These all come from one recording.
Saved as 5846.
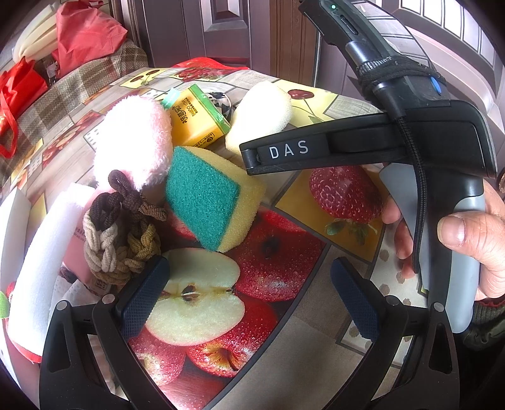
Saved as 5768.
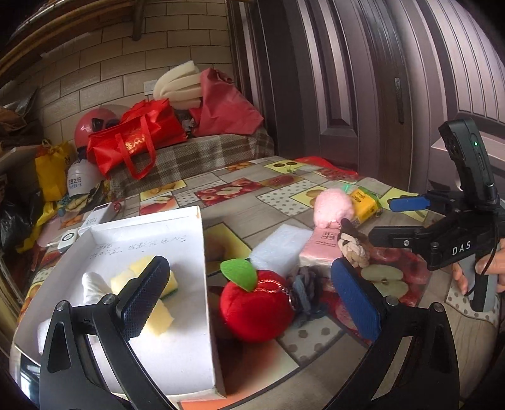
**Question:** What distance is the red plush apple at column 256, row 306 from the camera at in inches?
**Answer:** 5.3 inches

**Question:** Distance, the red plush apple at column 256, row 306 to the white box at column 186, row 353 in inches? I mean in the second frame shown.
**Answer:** 3.3 inches

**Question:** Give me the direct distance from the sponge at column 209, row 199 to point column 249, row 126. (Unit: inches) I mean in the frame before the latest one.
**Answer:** 2.5 inches

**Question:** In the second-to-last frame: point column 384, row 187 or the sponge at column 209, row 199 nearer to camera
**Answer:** the sponge at column 209, row 199

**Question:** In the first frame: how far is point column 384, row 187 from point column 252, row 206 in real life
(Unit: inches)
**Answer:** 5.3 inches

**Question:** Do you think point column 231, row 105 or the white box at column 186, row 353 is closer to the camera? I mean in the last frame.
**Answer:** the white box at column 186, row 353

